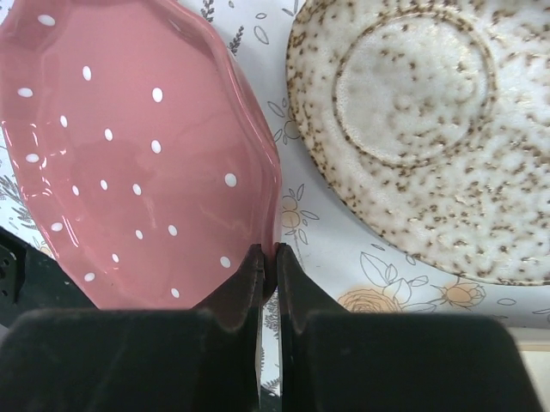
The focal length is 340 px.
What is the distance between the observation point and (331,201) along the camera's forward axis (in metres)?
0.186

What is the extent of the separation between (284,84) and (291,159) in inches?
1.51

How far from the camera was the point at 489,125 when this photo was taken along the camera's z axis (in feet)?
0.478

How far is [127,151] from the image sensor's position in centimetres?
17.5

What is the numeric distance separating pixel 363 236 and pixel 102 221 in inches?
6.14

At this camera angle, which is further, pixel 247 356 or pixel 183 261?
pixel 183 261

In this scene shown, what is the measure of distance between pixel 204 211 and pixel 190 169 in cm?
2.1

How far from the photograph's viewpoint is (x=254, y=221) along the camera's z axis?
0.147 m

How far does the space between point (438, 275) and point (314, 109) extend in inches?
4.47

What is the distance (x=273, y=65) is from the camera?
166mm

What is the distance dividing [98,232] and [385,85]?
185 mm

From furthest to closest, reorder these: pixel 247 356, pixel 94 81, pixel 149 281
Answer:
pixel 149 281 > pixel 94 81 > pixel 247 356

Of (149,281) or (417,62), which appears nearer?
(417,62)

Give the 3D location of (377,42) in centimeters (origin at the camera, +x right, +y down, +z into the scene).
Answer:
(4.4, -7.3, 14.5)

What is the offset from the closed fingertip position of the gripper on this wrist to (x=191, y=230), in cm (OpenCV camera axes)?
(-4.1, -0.9, 2.2)

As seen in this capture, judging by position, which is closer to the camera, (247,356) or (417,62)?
(247,356)

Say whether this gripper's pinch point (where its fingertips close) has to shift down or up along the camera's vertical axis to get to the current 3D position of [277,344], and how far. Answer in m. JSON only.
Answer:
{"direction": "down", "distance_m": 0.076}

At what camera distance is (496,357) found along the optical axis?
31 millimetres

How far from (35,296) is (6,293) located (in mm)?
26

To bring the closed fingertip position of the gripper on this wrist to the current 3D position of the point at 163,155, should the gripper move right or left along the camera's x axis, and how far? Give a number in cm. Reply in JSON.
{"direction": "left", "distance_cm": 5.3}

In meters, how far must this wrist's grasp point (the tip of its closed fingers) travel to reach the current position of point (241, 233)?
0.017

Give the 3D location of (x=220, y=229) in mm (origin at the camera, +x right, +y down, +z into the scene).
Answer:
(-26, 9, 161)

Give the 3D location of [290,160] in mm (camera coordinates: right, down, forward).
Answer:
(8, -27, 183)

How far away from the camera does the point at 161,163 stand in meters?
0.166

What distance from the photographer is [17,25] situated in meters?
0.166

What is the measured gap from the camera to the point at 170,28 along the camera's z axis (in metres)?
0.138

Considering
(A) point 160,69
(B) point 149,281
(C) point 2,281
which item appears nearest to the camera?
(A) point 160,69
